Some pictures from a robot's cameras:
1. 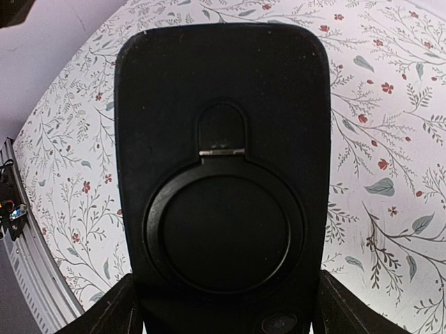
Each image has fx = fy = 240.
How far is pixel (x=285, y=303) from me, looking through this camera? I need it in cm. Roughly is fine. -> 8
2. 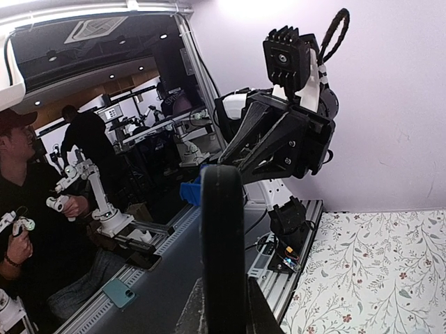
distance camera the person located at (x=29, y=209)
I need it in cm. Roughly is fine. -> 69
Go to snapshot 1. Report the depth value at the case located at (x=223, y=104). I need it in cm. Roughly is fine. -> 7
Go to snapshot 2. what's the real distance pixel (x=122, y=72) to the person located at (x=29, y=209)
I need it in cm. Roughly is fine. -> 432
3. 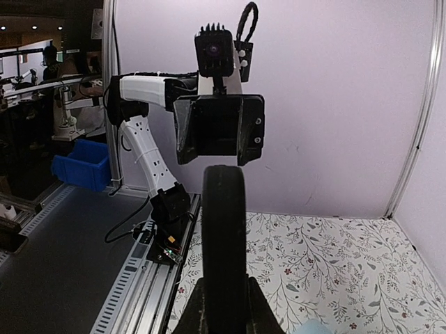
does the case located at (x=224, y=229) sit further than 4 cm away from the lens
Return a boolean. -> true
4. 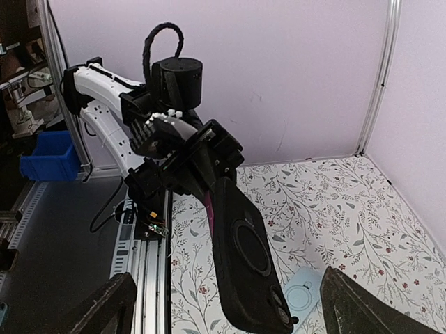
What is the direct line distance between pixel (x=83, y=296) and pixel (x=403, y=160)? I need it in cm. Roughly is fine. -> 97
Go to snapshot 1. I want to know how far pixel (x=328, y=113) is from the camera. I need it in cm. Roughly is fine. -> 8
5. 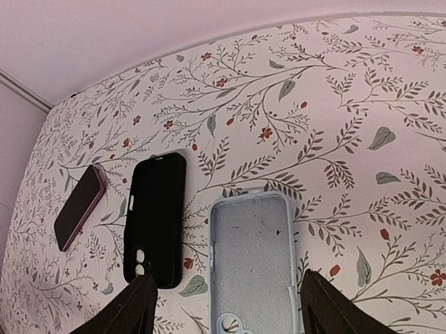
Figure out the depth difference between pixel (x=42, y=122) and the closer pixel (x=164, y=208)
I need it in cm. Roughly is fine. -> 40
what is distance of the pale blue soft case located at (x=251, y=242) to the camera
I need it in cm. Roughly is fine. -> 20
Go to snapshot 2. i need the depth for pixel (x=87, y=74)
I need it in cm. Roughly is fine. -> 377
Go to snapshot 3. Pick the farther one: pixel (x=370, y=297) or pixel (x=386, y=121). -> pixel (x=386, y=121)
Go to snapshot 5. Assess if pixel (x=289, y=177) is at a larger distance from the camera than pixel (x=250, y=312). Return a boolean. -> true
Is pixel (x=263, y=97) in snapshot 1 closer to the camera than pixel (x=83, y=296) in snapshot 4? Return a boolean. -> true
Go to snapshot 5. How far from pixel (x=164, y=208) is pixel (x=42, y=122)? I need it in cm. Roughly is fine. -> 72
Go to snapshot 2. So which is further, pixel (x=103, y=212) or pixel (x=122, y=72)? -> pixel (x=122, y=72)
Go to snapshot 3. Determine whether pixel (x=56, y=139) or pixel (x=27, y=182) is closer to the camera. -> pixel (x=56, y=139)
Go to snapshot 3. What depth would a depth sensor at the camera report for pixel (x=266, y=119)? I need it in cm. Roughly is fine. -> 67
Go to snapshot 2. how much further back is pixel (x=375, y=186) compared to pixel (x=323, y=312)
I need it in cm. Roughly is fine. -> 24
